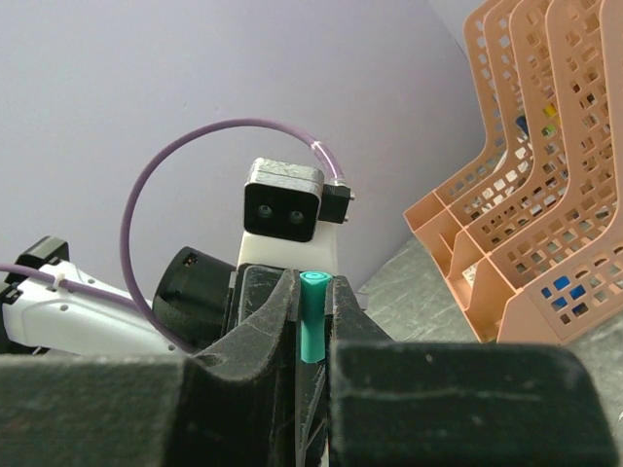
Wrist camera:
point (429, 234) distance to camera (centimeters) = 63.8
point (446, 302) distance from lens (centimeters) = 60.6
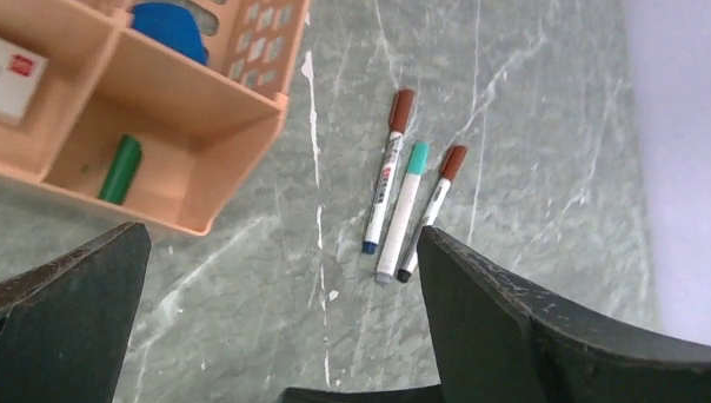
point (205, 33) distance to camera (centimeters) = 30.8
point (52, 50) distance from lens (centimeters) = 20.9
